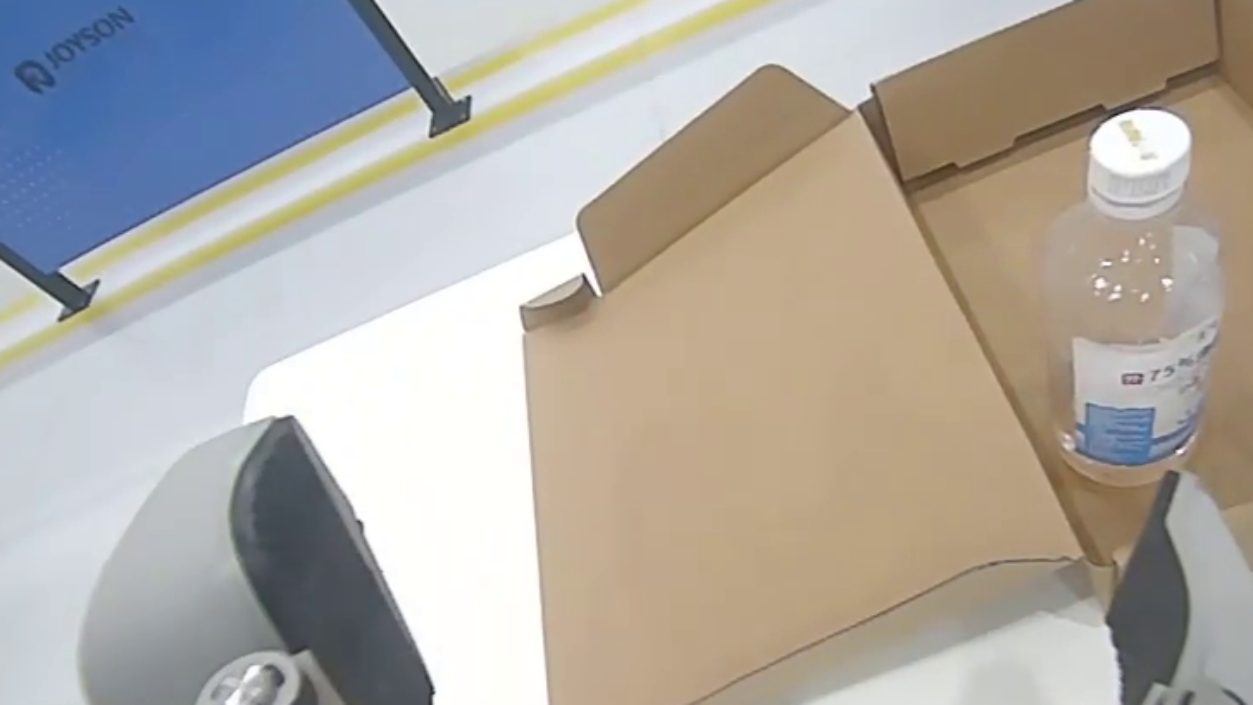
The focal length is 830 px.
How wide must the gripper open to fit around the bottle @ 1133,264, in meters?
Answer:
about 0.060 meters
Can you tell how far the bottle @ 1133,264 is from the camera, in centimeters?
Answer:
about 27.9 centimeters
